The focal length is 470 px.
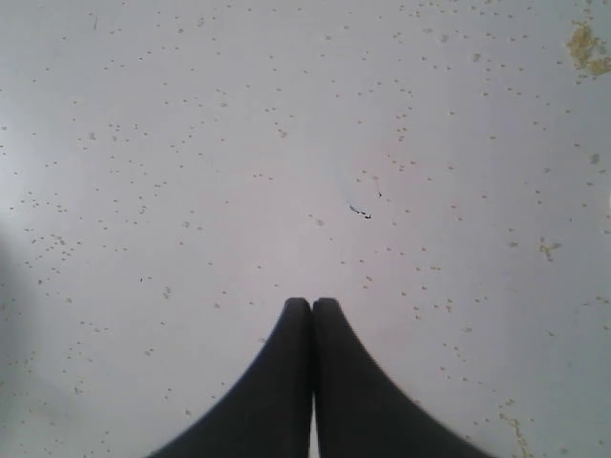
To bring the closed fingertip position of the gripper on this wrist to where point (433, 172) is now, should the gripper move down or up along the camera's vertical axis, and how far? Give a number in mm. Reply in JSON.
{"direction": "up", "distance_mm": 54}

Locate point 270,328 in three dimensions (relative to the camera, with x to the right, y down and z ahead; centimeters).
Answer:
(-2.2, 7.9, 30.7)

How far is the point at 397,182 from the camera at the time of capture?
290mm

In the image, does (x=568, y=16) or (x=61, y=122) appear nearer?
(x=568, y=16)

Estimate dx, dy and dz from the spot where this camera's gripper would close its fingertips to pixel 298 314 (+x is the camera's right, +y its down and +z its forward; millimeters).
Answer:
(-3, -8, -15)

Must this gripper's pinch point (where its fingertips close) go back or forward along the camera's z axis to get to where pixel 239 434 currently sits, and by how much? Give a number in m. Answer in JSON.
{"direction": "back", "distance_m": 0.056}

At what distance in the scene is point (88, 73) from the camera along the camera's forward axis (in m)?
0.374

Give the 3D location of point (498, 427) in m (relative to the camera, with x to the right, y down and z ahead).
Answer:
(0.107, 0.121, 0.261)

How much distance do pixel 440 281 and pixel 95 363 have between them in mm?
252

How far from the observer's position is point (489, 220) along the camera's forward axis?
0.271m

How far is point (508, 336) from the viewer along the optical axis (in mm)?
263

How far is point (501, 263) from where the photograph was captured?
10.52 inches

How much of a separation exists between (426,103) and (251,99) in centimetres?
11.8

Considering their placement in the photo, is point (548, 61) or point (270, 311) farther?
point (270, 311)

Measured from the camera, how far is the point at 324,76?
31.2 cm

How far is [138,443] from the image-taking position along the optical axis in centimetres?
33.0

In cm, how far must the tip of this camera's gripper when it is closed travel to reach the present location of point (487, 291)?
18.1

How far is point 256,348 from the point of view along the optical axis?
0.309 m

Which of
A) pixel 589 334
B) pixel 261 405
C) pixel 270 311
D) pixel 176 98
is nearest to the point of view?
pixel 261 405

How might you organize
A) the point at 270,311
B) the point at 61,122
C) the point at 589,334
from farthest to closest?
the point at 61,122 → the point at 270,311 → the point at 589,334

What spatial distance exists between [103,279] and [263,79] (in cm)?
18.8

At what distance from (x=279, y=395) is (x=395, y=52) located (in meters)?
0.265

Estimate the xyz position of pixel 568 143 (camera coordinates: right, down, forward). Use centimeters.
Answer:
(14.6, -3.6, 26.3)

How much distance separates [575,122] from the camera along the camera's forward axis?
26.3cm

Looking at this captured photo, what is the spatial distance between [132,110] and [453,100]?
0.232 metres

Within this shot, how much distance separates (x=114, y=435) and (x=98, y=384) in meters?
0.037

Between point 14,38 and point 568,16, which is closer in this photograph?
point 568,16
